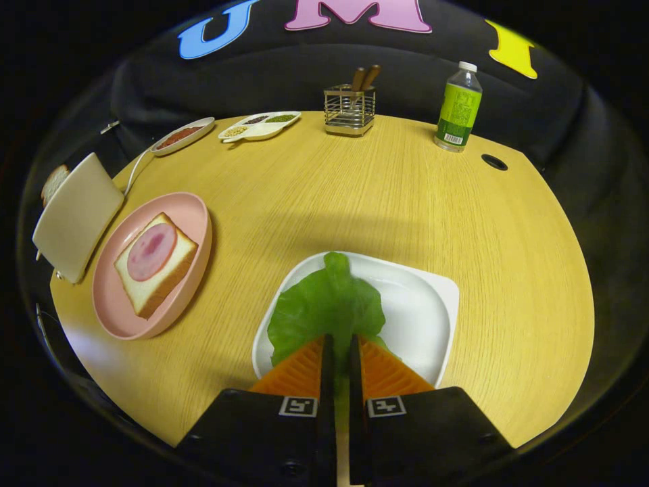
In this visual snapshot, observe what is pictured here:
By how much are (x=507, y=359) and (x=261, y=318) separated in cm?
21.1

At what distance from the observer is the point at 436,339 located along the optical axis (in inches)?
5.30

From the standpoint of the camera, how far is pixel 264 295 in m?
0.17

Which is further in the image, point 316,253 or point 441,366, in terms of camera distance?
point 316,253

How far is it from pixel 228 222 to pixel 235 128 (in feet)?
1.11

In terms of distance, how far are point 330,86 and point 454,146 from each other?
377mm

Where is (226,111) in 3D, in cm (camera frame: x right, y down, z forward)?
(-34.2, -50.4, 56.1)

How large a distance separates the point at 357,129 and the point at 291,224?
0.24 metres

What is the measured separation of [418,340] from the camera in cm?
13.7

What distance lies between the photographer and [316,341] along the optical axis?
0.427ft

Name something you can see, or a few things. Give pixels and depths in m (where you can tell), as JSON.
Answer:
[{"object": "white tray", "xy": [430, 297], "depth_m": 0.157}, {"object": "pink plate", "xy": [187, 210], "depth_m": 0.230}, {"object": "greens", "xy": [326, 307]}, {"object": "bread", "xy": [155, 264], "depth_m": 0.176}]

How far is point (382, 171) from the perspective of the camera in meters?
0.28

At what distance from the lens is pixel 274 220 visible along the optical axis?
227mm

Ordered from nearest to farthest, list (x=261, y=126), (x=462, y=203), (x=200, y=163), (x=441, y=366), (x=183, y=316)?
(x=441, y=366), (x=183, y=316), (x=462, y=203), (x=200, y=163), (x=261, y=126)

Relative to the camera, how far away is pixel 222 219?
23.6 centimetres

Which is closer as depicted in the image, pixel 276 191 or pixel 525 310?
pixel 525 310

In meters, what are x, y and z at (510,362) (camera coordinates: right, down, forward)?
(0.153, 0.114, 0.108)

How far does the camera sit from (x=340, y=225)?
0.21 m
